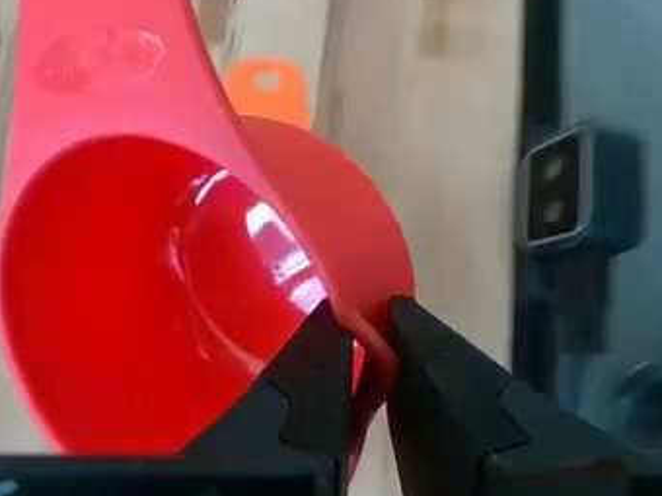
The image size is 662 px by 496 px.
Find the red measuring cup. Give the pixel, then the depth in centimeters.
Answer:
[154,271], 14.2 centimeters

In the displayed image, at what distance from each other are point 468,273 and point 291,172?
0.180 m

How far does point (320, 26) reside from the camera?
285 millimetres

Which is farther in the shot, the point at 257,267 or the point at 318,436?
the point at 257,267

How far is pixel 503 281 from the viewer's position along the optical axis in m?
0.277

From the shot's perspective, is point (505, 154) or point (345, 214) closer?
point (345, 214)

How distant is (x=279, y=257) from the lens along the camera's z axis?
0.456 ft

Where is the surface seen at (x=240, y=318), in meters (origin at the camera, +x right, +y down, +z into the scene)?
(-0.021, 0.016, 0.144)

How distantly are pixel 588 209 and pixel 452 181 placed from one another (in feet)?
0.218

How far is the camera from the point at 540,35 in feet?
0.998

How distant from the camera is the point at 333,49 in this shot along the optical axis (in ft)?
0.932

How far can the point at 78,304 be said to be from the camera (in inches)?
5.26

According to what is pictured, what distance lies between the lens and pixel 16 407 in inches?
9.20

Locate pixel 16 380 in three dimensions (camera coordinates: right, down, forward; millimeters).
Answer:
(-63, 27, 126)

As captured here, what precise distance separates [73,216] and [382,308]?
65 mm

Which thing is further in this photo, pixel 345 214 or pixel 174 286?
pixel 174 286

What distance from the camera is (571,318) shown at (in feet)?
0.822

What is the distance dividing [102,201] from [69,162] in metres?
0.016
